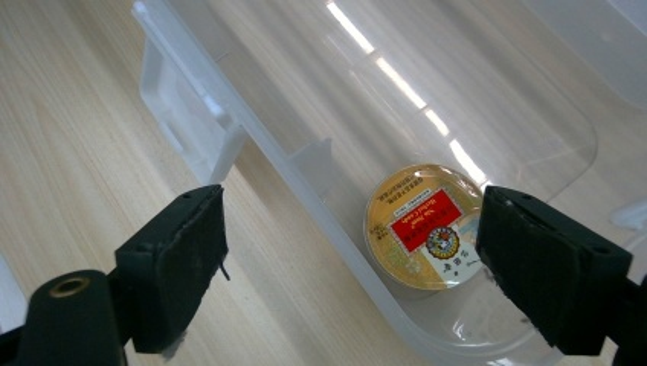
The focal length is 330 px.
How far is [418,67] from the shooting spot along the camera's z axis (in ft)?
0.747

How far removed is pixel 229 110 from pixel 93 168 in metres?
0.161

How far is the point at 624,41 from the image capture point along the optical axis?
224mm

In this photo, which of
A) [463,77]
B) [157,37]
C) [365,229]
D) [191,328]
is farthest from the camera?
[463,77]

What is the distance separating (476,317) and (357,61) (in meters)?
0.181

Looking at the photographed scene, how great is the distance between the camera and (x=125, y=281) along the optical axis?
6.3cm

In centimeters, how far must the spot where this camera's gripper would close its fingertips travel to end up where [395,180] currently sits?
7.7

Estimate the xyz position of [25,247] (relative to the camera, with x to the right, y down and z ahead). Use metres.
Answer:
(-0.193, 0.042, 0.213)

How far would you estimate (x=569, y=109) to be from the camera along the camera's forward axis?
8.56 inches

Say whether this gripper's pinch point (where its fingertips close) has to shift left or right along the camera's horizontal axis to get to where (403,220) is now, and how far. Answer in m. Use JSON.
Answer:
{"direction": "right", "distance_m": 0.034}

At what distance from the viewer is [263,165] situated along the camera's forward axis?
0.720 feet

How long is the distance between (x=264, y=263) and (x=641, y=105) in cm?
26.4

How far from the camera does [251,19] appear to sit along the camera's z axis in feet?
0.790

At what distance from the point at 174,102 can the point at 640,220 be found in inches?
10.91

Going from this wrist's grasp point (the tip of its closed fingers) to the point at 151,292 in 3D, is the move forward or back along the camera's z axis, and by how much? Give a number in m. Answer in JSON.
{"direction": "back", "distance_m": 0.049}

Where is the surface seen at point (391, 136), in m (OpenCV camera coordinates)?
(0.045, -0.030, 0.219)

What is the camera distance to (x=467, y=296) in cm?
19.7

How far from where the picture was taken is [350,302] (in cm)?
20.0

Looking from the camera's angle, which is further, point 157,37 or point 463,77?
point 463,77

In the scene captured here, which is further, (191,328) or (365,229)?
(191,328)

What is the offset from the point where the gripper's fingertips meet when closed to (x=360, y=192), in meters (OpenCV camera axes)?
(0.015, 0.000, 0.100)

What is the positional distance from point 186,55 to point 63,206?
169 mm

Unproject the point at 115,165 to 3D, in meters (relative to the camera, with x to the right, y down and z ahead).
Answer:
(-0.140, -0.012, 0.223)

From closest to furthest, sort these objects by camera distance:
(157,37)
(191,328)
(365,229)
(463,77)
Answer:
(157,37), (365,229), (191,328), (463,77)

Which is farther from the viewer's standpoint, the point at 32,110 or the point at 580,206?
the point at 32,110

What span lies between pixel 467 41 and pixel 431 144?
0.080 metres

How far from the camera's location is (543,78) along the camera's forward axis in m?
0.222
